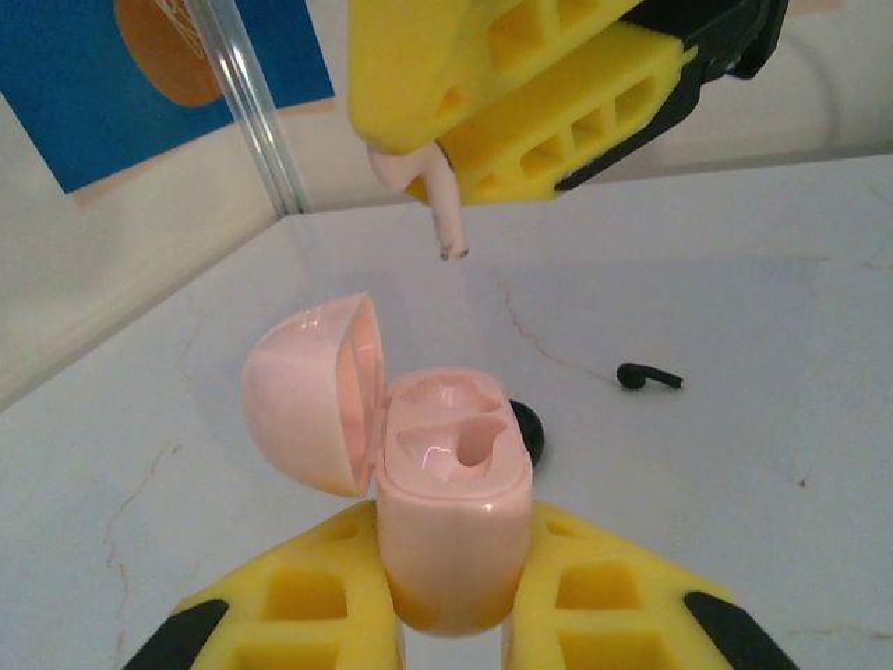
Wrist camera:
the pink charging case distance from lens: 3.1in
the lid span across: 0.9in
farther from lens, the black earbud at (634, 376) or the lid: the black earbud
direct distance the lid at (314, 373)–the pink charging case at (438, 443): 0.8in
